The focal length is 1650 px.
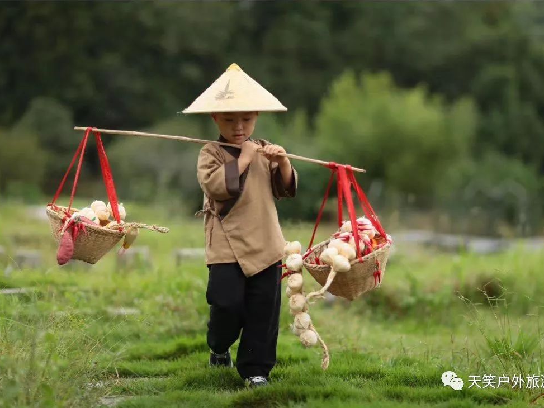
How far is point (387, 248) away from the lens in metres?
7.72

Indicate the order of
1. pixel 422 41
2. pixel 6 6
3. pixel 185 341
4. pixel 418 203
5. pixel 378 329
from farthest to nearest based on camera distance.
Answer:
pixel 422 41
pixel 6 6
pixel 418 203
pixel 378 329
pixel 185 341

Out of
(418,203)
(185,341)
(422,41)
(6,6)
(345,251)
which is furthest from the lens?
(422,41)

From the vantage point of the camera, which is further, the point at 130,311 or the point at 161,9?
the point at 161,9

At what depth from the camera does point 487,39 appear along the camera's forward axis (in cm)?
5687

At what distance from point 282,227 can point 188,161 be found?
2237 cm

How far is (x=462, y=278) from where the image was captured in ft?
49.1

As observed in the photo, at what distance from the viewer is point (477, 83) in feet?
178

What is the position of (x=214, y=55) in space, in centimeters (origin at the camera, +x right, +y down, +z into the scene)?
(-188, -492, 5444)

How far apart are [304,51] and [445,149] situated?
754 inches

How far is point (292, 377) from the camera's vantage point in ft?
27.3

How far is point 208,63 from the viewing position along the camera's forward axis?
54.5m

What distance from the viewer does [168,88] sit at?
52345 mm

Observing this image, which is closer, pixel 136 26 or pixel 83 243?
pixel 83 243

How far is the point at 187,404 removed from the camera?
7.55 m

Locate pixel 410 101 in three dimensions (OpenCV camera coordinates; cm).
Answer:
(334, -248, 3994)

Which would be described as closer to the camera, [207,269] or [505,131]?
[207,269]

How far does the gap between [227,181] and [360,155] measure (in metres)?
30.5

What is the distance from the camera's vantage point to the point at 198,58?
178 ft

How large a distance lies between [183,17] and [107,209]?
4545 cm

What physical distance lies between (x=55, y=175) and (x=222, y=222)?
32.8m

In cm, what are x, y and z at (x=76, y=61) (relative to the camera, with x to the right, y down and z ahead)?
(-586, -427, 4938)

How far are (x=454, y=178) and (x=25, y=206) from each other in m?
12.8
